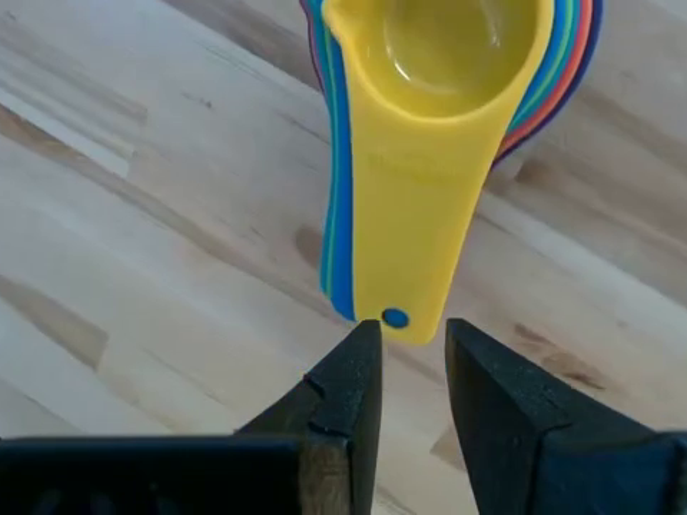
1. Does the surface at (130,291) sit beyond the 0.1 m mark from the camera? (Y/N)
Y
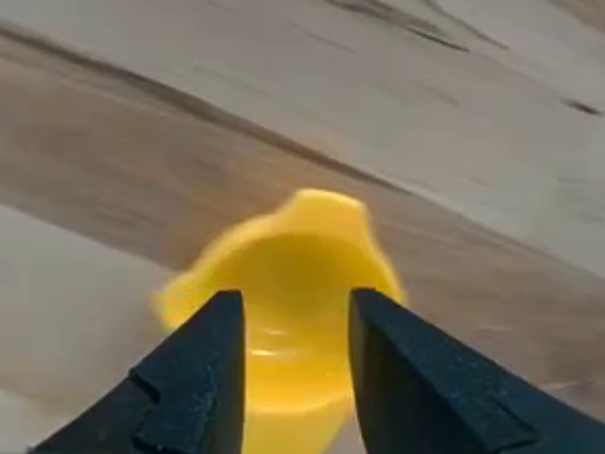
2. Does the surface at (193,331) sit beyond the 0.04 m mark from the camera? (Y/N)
Y
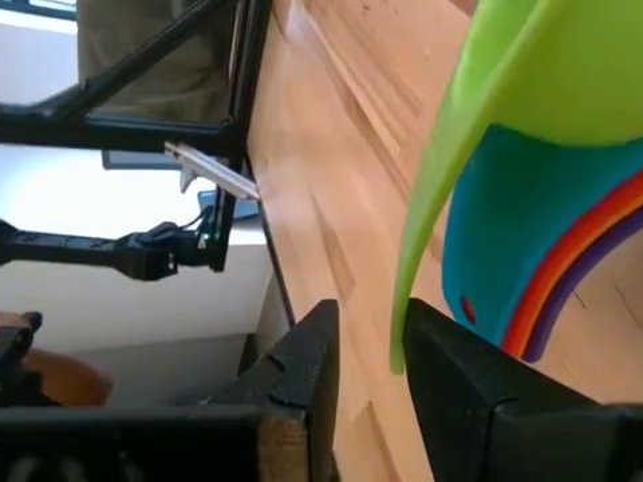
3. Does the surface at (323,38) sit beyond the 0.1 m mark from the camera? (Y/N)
Y
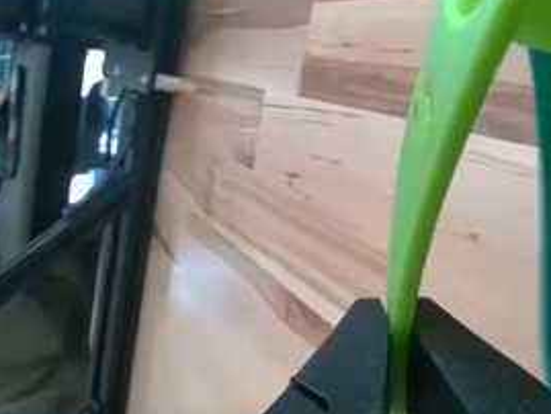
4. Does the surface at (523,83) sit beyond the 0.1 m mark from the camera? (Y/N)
Y
